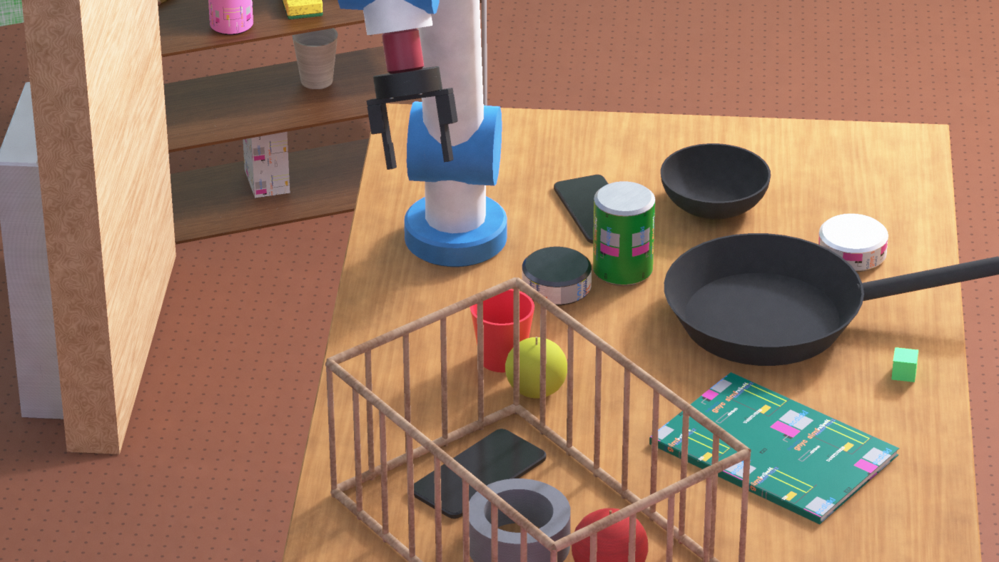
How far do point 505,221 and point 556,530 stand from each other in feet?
2.07

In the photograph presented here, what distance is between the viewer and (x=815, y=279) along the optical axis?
3.91m

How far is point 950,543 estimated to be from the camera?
3.51m

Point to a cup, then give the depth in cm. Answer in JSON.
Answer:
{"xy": [501, 327], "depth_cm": 372.2}

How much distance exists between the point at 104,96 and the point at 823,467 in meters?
1.67

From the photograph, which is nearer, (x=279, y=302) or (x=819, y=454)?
(x=819, y=454)

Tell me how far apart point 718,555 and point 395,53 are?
66.1 centimetres

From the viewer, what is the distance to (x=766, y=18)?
6.28 metres

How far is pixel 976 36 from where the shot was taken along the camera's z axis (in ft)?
20.41

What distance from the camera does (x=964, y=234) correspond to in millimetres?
5650

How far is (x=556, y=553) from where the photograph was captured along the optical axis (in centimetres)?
321.6

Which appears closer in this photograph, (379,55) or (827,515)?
(827,515)

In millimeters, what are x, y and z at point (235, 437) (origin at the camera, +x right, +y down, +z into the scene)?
(-428, 253, 5170)

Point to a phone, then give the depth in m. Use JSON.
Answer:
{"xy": [485, 464], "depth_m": 3.614}

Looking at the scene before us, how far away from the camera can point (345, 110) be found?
18.456 ft

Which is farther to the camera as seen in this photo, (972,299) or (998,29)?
(998,29)

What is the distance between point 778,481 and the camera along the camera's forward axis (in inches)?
141.09

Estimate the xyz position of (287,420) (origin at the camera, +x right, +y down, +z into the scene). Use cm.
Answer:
(-34.6, 22.7, 520.8)

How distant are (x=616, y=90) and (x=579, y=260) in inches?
86.02
